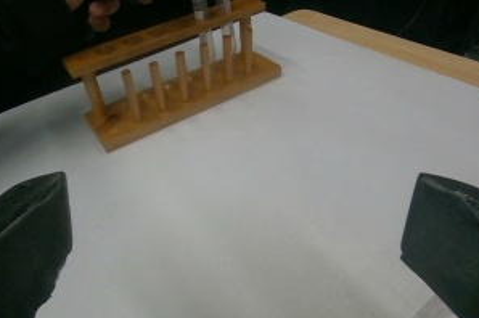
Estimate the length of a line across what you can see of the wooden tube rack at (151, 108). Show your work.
True size ≈ 20.2 cm
Opposite edges: (91, 102), (251, 38)
Apparent size = sqrt((251 - 91)^2 + (102 - 38)^2) = 172 px
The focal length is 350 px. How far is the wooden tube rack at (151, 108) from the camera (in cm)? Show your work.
Distance = focal length * true size / apparent size = 350 * 20.2 / 172 = 41.1 cm
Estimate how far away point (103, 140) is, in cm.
36.5
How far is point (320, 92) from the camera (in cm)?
41.0
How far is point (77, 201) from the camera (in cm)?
32.3
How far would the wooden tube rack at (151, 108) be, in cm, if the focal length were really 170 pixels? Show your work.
Distance = focal length * true size / apparent size = 170 * 20.2 / 172 = 20.0 cm
